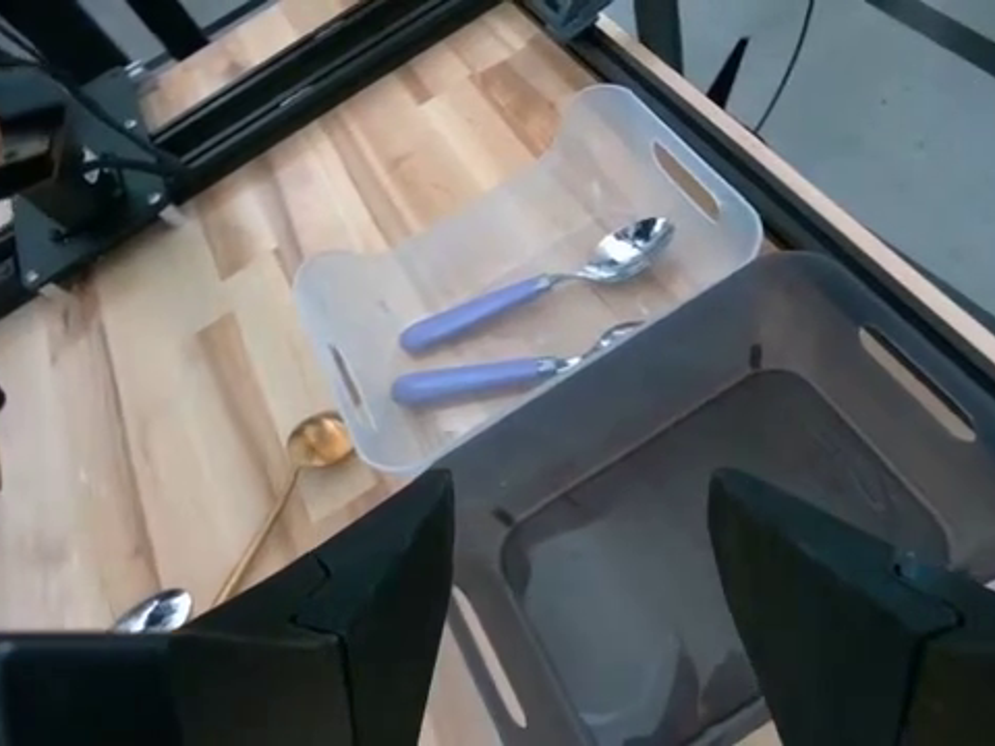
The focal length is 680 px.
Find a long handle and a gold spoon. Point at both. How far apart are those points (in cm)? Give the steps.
Long handle: at (442, 328), depth ≈ 38.7 cm
Gold spoon: at (318, 446), depth ≈ 38.1 cm
Difference across the image ≈ 9.7 cm
Depth difference = 38.7 − 38.1 = 0.6 cm
Distance = √(difference across the image² + depth difference²) = √(9.7² + 0.6²) = 9.7 cm
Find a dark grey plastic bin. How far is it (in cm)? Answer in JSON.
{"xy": [747, 386], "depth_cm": 33.0}
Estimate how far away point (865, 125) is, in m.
1.391
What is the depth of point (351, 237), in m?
0.455
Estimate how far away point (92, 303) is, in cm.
49.6
